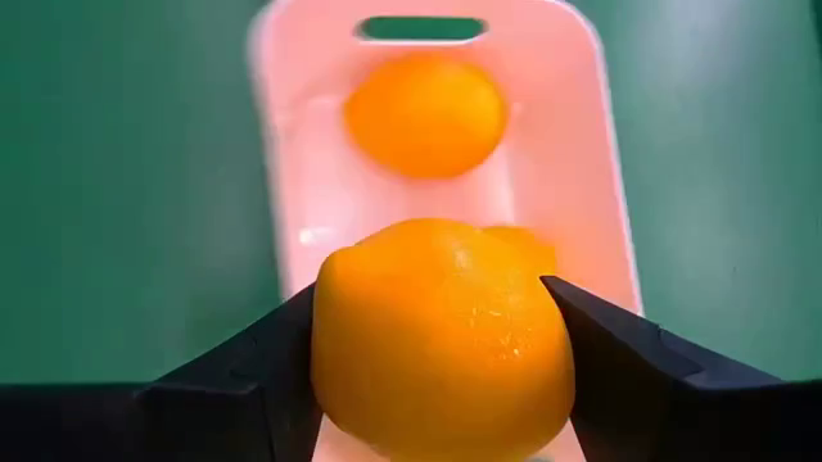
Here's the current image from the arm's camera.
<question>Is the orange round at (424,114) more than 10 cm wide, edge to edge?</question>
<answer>no</answer>
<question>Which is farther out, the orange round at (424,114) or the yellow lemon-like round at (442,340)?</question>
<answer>the orange round</answer>
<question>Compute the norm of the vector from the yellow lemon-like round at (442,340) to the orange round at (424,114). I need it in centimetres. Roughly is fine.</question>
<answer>roughly 14 cm</answer>
